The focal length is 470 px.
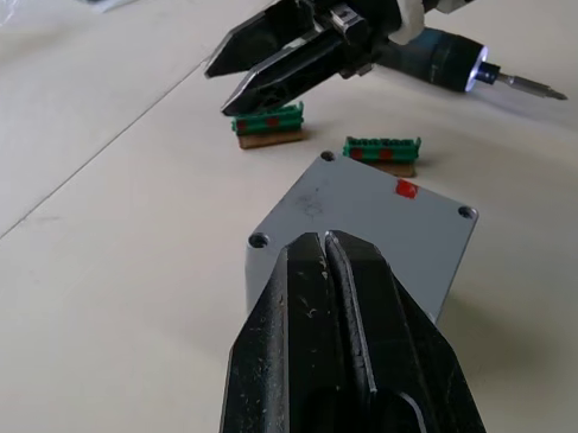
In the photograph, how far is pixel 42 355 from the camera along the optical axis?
0.20 m

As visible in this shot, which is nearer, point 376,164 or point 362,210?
point 362,210

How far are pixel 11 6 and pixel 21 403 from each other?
1.085 feet

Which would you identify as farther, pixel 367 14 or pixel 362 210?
pixel 367 14

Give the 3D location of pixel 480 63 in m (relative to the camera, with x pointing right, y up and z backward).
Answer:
(0.146, 0.117, -0.358)

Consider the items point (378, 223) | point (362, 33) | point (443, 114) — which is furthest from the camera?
point (443, 114)

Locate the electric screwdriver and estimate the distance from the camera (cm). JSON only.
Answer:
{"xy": [455, 56], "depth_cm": 35.2}

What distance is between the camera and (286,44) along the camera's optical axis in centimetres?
28.2

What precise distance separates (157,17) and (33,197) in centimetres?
23.3

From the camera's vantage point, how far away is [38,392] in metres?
0.19

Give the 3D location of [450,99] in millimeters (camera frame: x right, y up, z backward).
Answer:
(126, 92, -366)

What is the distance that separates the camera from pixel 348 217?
0.20 meters

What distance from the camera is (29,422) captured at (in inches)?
7.26

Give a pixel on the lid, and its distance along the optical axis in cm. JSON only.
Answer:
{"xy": [372, 225], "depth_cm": 19.6}

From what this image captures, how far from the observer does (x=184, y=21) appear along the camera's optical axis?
1.382ft

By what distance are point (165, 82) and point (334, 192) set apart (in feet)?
0.67

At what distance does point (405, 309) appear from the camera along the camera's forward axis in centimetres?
7.0

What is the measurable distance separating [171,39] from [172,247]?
22.8 cm

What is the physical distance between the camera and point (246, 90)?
0.850 feet
